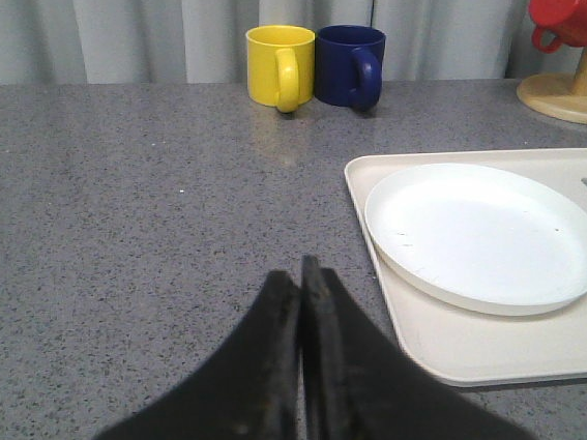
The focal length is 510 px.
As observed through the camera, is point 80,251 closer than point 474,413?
No

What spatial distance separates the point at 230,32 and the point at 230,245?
375 millimetres

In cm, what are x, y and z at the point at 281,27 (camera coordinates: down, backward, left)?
(-25.2, -65.3, 1.6)

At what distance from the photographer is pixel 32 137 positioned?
0.565m

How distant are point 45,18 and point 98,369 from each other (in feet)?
1.747

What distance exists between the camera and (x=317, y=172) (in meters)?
0.509

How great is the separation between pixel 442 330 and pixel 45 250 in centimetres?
30.7

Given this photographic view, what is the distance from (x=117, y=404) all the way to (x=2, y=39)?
560 mm

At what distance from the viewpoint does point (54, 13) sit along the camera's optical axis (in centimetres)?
65.3

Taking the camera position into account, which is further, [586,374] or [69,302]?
[69,302]

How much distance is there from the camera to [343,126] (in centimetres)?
59.4

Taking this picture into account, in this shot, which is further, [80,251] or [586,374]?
[80,251]

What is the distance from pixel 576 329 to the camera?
34.6cm

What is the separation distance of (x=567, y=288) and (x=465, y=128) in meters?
0.270

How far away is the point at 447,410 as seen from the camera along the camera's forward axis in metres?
0.066

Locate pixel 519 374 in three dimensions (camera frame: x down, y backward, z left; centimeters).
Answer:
(9.1, -30.7, -13.3)

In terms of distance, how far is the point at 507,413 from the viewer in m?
0.297

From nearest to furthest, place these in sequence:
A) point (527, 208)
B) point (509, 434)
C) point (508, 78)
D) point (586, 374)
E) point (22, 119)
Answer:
point (509, 434)
point (586, 374)
point (527, 208)
point (22, 119)
point (508, 78)

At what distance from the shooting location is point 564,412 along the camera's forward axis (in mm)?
298

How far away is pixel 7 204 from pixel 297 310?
43.4 centimetres

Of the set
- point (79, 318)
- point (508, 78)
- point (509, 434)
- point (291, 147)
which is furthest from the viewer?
point (508, 78)

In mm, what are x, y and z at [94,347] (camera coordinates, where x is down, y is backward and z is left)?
(81, -333, 127)

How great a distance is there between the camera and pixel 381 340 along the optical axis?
87mm
